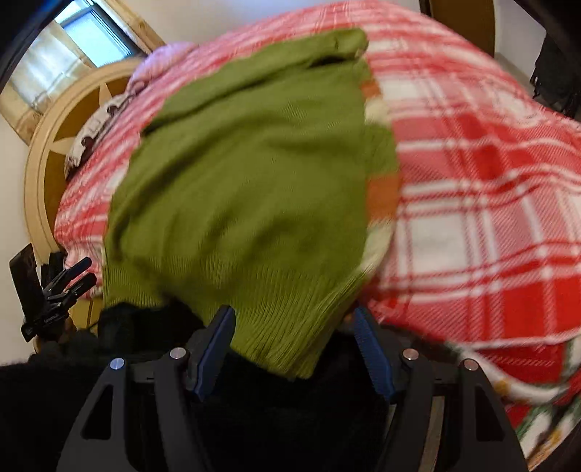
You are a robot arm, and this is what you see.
1. is the spot at pixel (350,191) further away than 20 centimeters from cam
Return a boolean.
False
2. is the spot at pixel (472,314) further away than 18 centimeters from cam
Return a boolean.
False
3. is the spot at pixel (240,93) further away than 39 centimeters from cam
Return a boolean.
False
4. is the spot at pixel (392,237) further away than 6 centimeters from cam
Return a boolean.
True
